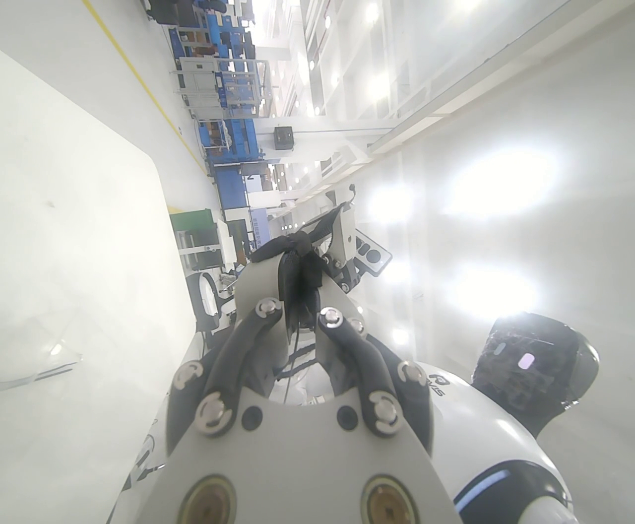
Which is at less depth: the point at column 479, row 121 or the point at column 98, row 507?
The point at column 98, row 507.

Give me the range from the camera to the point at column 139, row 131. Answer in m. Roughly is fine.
2.3 m.

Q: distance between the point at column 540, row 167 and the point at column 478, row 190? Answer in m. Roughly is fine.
0.9 m.

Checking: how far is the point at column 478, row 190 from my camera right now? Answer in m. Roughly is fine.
4.3 m.

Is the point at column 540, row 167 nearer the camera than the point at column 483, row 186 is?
Yes.

